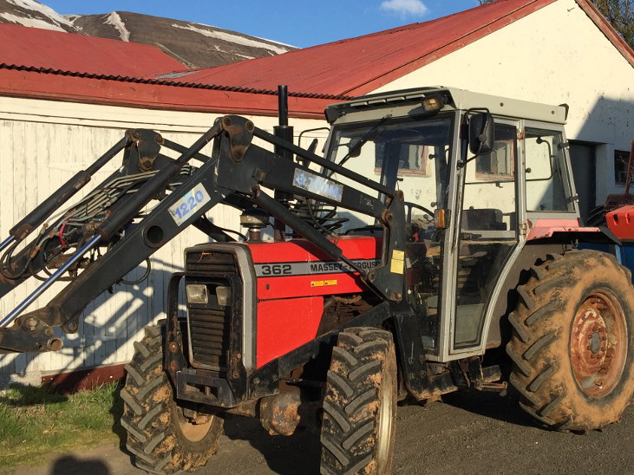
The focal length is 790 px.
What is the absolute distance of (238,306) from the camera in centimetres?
452

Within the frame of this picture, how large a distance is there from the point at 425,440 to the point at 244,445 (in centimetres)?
135

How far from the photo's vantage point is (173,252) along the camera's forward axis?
782 centimetres

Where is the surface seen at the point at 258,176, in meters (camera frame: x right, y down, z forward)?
(-0.34, -0.35, 4.59)

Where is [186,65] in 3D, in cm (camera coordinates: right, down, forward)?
(-287, -379, 1755)

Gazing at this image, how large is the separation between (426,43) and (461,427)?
6381mm

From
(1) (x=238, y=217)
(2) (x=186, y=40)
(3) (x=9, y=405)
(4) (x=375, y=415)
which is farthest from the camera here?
(2) (x=186, y=40)

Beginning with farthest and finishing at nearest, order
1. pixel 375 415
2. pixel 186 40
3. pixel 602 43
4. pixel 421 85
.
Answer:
pixel 186 40, pixel 602 43, pixel 421 85, pixel 375 415

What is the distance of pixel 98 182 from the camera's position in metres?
7.38

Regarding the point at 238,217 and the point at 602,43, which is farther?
the point at 602,43

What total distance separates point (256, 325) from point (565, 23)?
9.70 m

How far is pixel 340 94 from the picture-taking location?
30.5 ft

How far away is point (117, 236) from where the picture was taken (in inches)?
175

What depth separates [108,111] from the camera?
7.52 metres

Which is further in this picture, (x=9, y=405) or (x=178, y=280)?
(x=9, y=405)

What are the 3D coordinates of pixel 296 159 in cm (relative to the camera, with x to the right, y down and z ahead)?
(-16, -60, 615)

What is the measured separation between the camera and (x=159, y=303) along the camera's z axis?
793 centimetres

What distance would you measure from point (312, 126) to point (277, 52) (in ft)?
48.2

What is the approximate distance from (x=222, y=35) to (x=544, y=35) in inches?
525

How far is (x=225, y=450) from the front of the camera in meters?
5.78

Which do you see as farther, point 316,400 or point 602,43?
point 602,43

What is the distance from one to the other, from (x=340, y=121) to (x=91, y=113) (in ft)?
8.87

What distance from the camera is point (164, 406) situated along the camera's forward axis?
194 inches
